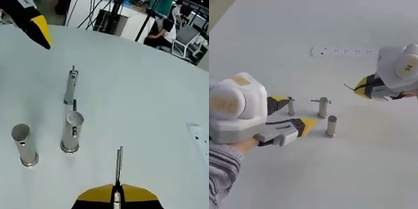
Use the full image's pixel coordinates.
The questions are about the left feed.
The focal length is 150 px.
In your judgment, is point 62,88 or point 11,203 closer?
point 11,203

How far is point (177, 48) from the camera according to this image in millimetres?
2202

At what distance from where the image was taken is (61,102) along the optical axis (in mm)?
249

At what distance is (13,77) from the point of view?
255 millimetres

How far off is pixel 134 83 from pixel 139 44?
1.103ft

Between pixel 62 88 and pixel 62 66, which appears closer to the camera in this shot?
pixel 62 88

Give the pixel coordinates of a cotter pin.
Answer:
(118, 164)

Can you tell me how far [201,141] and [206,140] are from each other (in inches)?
1.11

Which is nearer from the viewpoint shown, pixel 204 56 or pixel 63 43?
pixel 63 43

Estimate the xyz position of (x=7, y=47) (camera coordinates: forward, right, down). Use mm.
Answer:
(319, -260, -159)

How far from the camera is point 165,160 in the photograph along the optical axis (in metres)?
0.231

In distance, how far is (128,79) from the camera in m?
0.365

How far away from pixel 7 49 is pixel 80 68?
0.208 meters

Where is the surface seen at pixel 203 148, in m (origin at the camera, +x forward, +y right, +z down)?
(0.284, 0.231, 0.098)

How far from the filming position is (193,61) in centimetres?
312.7

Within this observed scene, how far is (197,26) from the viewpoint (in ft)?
14.080

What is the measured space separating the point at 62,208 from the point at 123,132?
0.154 meters

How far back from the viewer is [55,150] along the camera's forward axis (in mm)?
188
